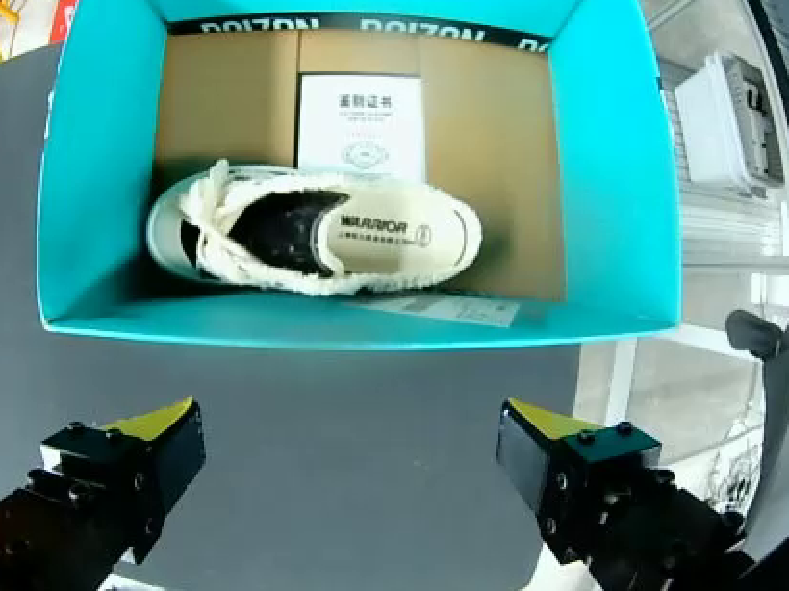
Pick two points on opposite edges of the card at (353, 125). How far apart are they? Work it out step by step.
Actual size ≈ 11.1 cm
Edge pixels: (298, 123), (423, 128)
Size in the image = √((423 − 298)² + (128 − 123)²) = 125 px
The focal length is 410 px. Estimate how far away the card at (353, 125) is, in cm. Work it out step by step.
Depth = focal length × actual size / size in the image = 410 × 11.1 / 125 = 36.4 cm
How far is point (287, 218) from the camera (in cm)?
27.1
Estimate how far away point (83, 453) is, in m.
0.064
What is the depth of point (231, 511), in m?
0.350
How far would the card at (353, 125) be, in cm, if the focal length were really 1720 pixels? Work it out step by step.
Depth = focal length × actual size / size in the image = 1720 × 11.1 / 125 = 152.7 cm
